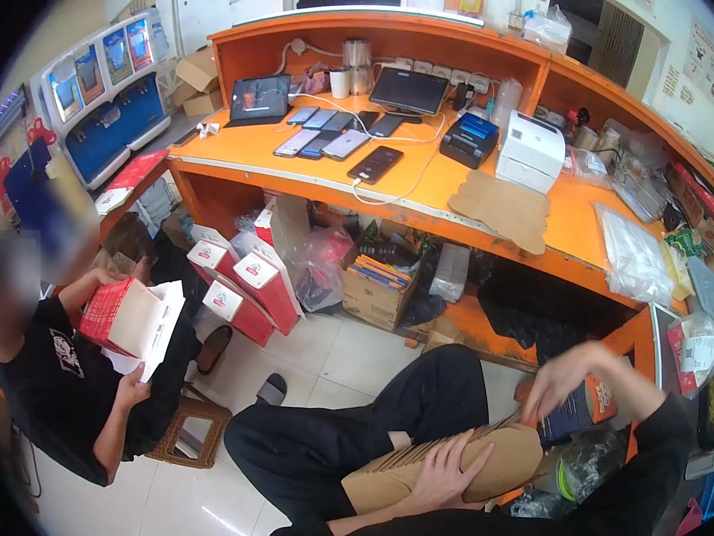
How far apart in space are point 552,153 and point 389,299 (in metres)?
0.720

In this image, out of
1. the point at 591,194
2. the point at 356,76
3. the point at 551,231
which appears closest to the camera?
the point at 551,231

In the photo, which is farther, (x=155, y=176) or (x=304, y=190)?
(x=155, y=176)

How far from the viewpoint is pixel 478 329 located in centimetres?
115.7

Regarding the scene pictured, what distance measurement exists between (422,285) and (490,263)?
0.377m

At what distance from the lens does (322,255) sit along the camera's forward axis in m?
1.166

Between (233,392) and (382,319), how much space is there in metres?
0.816

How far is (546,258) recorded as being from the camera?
532 millimetres

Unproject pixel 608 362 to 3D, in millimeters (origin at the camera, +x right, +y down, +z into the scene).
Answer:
(297, 114, 210)

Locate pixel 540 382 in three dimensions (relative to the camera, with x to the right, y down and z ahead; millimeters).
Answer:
(244, 155, 286)

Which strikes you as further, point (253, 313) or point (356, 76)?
point (253, 313)

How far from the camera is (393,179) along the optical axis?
0.643 meters

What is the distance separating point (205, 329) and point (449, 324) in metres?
1.305

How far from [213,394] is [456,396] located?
1216 millimetres

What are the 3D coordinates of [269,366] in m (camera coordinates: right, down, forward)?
(-0.437, 0.478, 1.246)

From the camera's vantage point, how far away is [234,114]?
0.961m

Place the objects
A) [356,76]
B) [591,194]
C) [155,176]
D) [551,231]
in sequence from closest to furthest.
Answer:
[551,231], [591,194], [155,176], [356,76]

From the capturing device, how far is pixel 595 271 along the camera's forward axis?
487mm

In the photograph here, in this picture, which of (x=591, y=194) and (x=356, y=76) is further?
(x=356, y=76)

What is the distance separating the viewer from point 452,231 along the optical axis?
2.019ft

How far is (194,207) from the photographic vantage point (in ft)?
3.606

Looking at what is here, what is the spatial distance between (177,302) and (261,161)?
456 mm

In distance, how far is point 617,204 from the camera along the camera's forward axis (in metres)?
0.664
